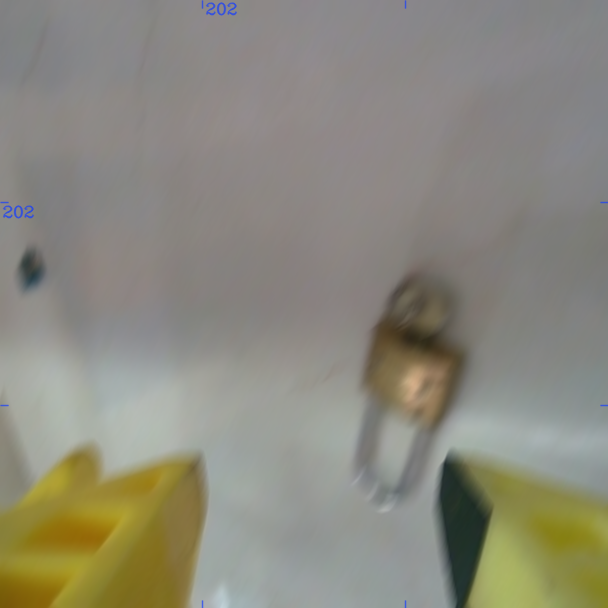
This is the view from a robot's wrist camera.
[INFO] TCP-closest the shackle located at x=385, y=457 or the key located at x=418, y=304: key
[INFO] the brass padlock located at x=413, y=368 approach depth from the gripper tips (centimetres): 6
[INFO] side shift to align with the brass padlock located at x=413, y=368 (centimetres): 3 right
